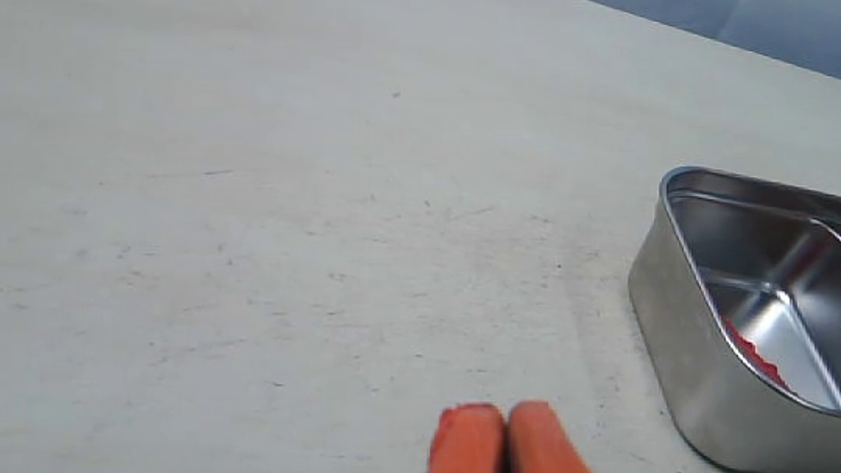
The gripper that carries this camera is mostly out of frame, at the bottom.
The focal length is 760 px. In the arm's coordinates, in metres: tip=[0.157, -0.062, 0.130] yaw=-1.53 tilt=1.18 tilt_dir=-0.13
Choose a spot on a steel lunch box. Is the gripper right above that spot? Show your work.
Steel lunch box: pixel (686, 287)
Going straight down, the gripper lands: below the image
Error right in the image ≈ 0.119 m
Error up in the image ≈ 0.155 m
Image right, in the arm's axes = (cos(yaw), sin(yaw)) = (cos(-1.53), sin(-1.53)) = (0.041, -0.999)
Image up, in the arm's axes = (-sin(yaw), cos(yaw)) = (0.999, 0.041)
Move = error right * image right + error up * image up = 0.119 * (0.041, -0.999) + 0.155 * (0.999, 0.041) = (0.160, -0.113) m
New position = tip + move = (0.157, -0.062) + (0.160, -0.113) = (0.317, -0.175) m
Length of the move = sqrt(0.160^2 + (-0.113)^2) = 0.196 m
Lined up (within 0.02 m)? 0.196 >= 0.02, so no
